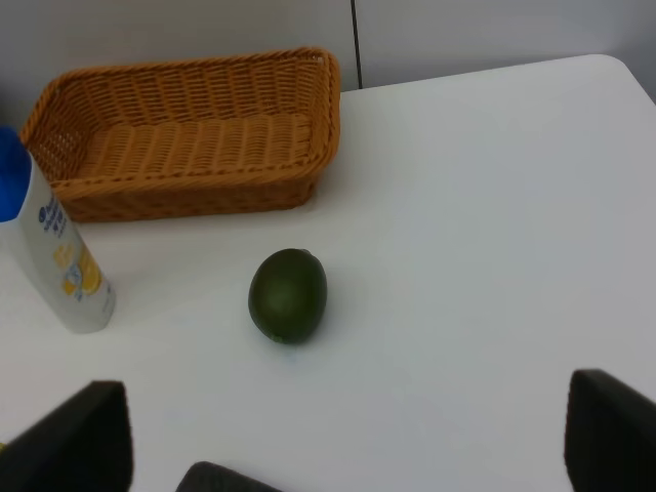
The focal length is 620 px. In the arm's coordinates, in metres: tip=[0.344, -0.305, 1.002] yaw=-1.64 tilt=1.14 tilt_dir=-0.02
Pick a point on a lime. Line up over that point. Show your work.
Lime: pixel (289, 295)
Going straight down, the gripper lands: below the picture
Error right in the picture: about -0.043 m
Error up in the picture: about 0.207 m
Picture right, in the arm's axes = (cos(yaw), sin(yaw)) = (cos(-1.64), sin(-1.64)) = (-0.069, -0.998)
Picture up, in the arm's axes = (-sin(yaw), cos(yaw)) = (0.998, -0.069)
Move = error right * picture right + error up * picture up = -0.043 * (-0.069, -0.998) + 0.207 * (0.998, -0.069) = (0.210, 0.029) m
Goal = tip + move = (0.344, -0.305) + (0.210, 0.029) = (0.554, -0.276) m
Distance to move = sqrt(0.210^2 + 0.029^2) = 0.212 m
Lined up to begin with (within 0.02 m)? 0.212 >= 0.02, so no
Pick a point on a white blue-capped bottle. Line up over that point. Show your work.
White blue-capped bottle: pixel (56, 256)
Going straight down, the gripper lands: below the picture
Error right in the picture: about -0.195 m
Error up in the picture: about 0.225 m
Picture right, in the arm's axes = (cos(yaw), sin(yaw)) = (cos(-1.64), sin(-1.64)) = (-0.069, -0.998)
Picture up, in the arm's axes = (-sin(yaw), cos(yaw)) = (0.998, -0.069)
Move = error right * picture right + error up * picture up = -0.195 * (-0.069, -0.998) + 0.225 * (0.998, -0.069) = (0.238, 0.179) m
Goal = tip + move = (0.344, -0.305) + (0.238, 0.179) = (0.582, -0.126) m
Distance to move = sqrt(0.238^2 + 0.179^2) = 0.298 m
Lined up to begin with (within 0.02 m)? 0.298 >= 0.02, so no
